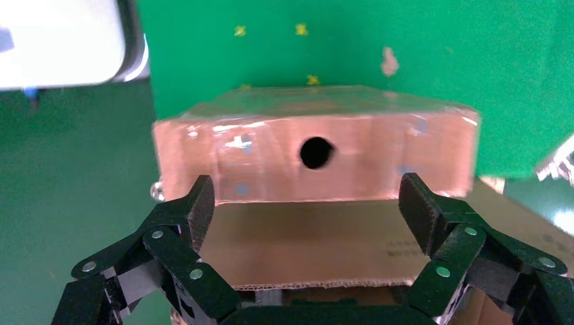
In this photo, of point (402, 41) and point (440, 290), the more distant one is point (402, 41).
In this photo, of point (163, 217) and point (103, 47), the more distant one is point (103, 47).
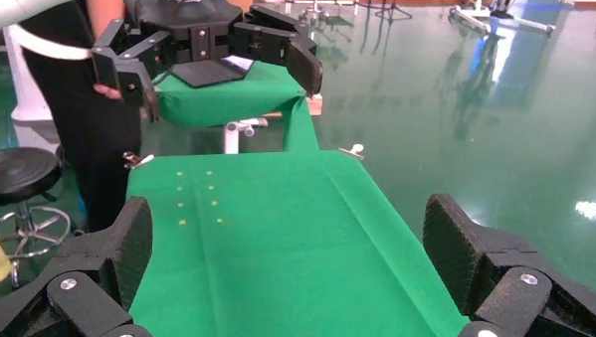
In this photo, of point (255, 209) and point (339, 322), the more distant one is point (255, 209).
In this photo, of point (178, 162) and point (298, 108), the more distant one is point (298, 108).
